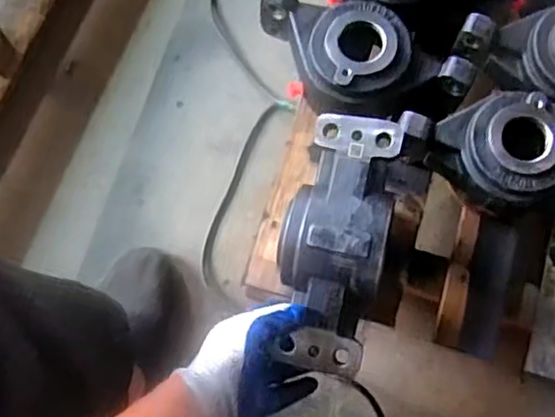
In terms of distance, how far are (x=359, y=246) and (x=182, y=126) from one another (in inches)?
14.16

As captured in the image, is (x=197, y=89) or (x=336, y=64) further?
(x=197, y=89)

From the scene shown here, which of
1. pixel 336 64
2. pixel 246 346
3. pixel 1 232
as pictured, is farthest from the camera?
pixel 1 232

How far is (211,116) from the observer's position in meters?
0.821

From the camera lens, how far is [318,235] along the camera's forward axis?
1.852 feet

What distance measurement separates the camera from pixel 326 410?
2.427 ft

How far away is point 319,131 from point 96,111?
370 mm

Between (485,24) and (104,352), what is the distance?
1.596 ft

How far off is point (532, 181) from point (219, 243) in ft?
1.223

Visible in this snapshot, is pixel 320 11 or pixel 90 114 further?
pixel 90 114

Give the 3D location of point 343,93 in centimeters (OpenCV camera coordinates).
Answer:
(6.4, -11.2, 61.2)

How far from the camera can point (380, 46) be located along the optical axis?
0.618 m

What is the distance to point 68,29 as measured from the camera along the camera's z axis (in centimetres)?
85.1

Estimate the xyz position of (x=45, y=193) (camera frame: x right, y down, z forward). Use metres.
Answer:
(-0.296, -0.020, 0.828)

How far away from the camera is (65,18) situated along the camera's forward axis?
0.852 m

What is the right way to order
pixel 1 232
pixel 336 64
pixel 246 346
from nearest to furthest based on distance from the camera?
pixel 246 346, pixel 336 64, pixel 1 232

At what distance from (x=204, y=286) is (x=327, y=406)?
0.649 feet

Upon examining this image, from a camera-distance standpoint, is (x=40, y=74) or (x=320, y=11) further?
(x=40, y=74)

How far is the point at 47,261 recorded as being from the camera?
782 millimetres

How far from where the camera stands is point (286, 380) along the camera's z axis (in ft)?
2.002

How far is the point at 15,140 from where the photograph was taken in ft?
2.699

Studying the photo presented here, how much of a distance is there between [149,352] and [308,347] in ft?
0.743

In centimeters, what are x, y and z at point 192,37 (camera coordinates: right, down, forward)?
(-11.3, -22.7, 84.5)
